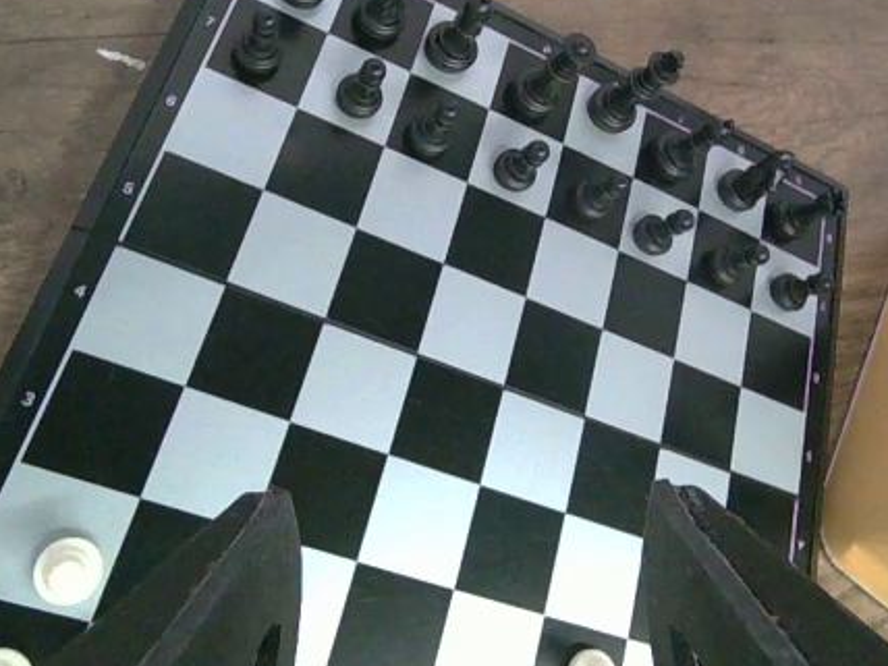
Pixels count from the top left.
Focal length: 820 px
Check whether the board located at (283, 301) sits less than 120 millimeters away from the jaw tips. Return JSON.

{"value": false}

